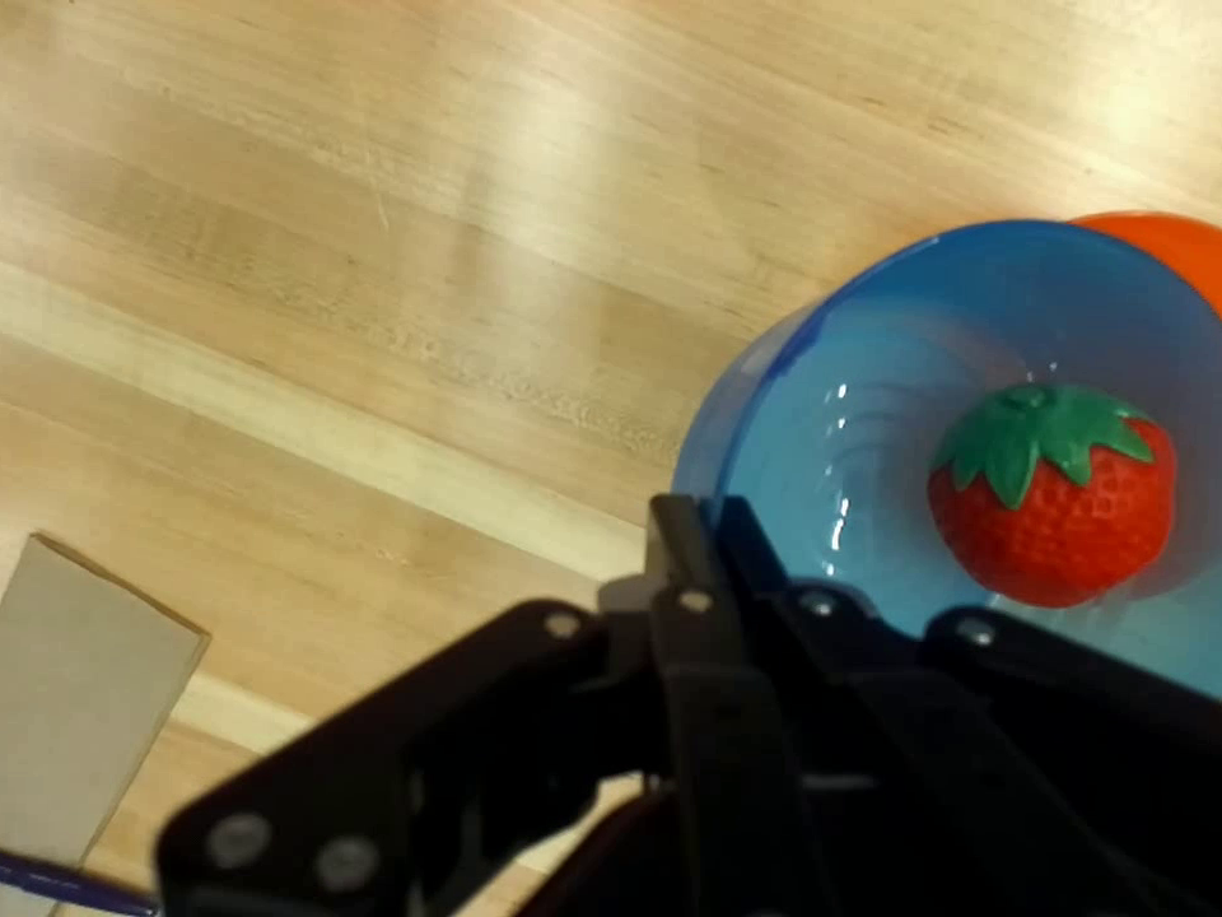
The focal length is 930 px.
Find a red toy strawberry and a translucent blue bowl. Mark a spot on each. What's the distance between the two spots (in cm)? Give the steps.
Red toy strawberry: pixel (1054, 462), depth ≈ 18.4 cm
Translucent blue bowl: pixel (1026, 301), depth ≈ 18.8 cm
Offset across the image ≈ 3.3 cm
Depth offset = 18.8 − 18.4 = 0.4 cm
Total distance = √(offset across the image² + depth offset²) = √(3.3² + 0.4²) = 3.3 cm
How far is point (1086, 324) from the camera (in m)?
0.184
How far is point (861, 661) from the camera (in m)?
0.112
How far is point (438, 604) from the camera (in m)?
0.372
